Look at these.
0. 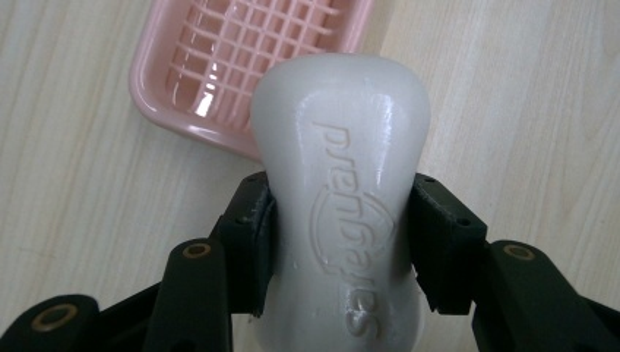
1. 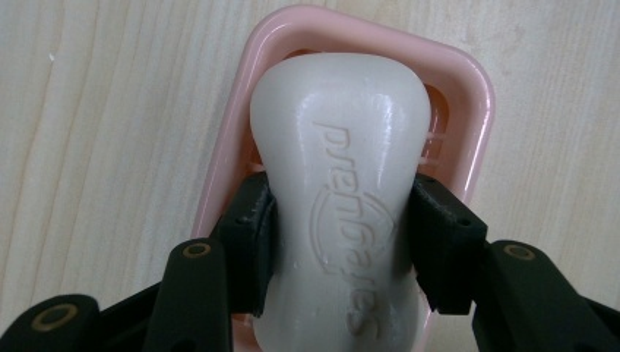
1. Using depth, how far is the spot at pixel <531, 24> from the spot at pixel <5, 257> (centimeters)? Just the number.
24.7
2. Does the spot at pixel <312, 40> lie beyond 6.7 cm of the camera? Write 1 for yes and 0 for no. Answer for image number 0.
1
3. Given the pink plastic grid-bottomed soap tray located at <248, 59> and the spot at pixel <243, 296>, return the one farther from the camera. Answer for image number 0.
pink plastic grid-bottomed soap tray located at <248, 59>
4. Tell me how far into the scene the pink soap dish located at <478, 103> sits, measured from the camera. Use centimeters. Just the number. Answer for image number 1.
10.5
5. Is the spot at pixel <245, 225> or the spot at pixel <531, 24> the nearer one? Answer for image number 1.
spot at pixel <245, 225>
